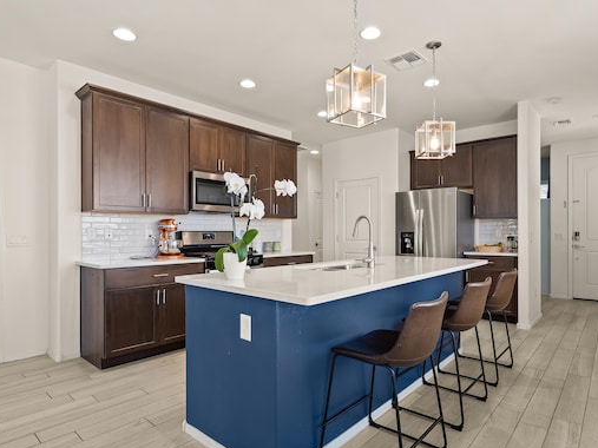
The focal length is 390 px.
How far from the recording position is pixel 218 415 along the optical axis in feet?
6.76

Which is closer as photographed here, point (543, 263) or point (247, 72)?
point (247, 72)

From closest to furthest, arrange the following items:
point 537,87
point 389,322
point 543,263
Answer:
point 389,322 < point 537,87 < point 543,263

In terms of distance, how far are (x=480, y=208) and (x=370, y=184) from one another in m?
1.66

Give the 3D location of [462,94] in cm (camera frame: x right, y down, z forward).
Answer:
(184, -145, 424)

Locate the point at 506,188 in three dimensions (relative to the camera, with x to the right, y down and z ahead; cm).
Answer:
(279, -48, 501)

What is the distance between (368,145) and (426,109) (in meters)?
1.42

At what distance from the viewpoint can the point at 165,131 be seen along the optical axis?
4082 millimetres

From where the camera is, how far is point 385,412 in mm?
2431

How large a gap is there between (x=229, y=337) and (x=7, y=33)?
3.04 meters

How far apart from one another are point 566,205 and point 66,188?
279 inches

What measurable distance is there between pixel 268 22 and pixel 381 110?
4.09 feet

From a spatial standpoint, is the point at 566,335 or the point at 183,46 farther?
the point at 566,335

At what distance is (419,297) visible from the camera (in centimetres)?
288

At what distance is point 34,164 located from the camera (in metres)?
3.79

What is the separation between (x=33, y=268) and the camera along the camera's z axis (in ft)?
12.3

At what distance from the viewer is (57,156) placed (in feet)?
12.0

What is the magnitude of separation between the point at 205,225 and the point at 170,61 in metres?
1.86

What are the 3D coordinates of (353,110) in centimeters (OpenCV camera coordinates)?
(30, -62, 212)

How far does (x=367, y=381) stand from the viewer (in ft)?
7.67

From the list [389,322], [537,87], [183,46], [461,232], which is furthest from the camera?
[461,232]

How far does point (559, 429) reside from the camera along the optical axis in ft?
6.97
